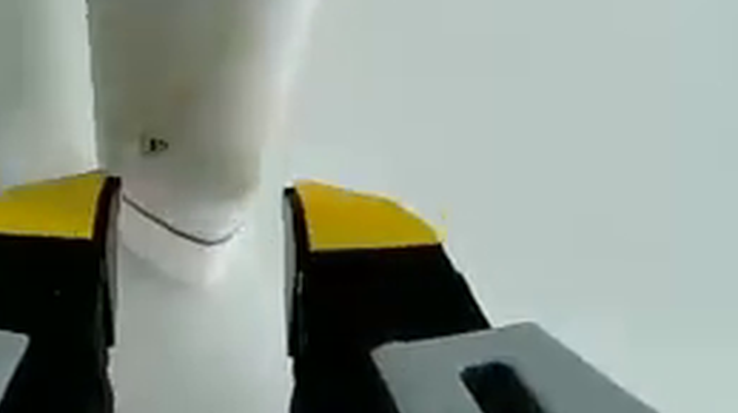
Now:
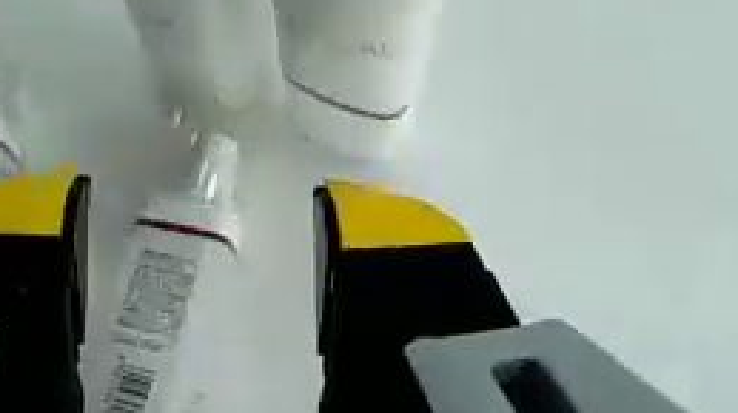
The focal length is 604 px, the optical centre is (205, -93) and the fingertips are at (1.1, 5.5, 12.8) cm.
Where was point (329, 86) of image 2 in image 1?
[146, 197]
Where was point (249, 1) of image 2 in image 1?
[41, 87]
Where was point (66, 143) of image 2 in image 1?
out of view
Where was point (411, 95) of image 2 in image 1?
[243, 215]
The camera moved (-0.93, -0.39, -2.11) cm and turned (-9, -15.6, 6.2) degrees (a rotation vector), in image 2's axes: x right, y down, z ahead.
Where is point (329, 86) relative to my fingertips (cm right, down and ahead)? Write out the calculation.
In image 1: (146, 197)
Lens distortion: too large to triangulate
Depth ≈ 16.2 cm
Right of the camera ≈ 3.5 cm
Down from the camera ≈ 5.1 cm
Offset = (right, down, depth) − fingertips = (3.5, 5.1, 16.2) − (1.1, 5.5, 12.8) = (2.4, -0.4, 3.4) cm
If I closed now, would that point be between the fingertips? no
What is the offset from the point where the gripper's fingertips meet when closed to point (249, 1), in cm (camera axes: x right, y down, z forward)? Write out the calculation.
In image 1: (41, 87)
Lens distortion: too large to triangulate
Depth ≈ 17.9 cm
Right of the camera = (x − centre x) × depth ÷ focal length = (249 − 205) × 17.9 ÷ 604 = 1.3 cm
Down from the camera = (y − centre y) × depth ÷ focal length = (1 − (-93)) × 17.9 ÷ 604 = 2.8 cm
Offset = (right, down, depth) − fingertips = (1.3, 2.8, 17.9) − (1.1, 5.5, 12.8) = (0.2, -2.7, 5.1) cm
If I closed now, would that point be between the fingertips? no
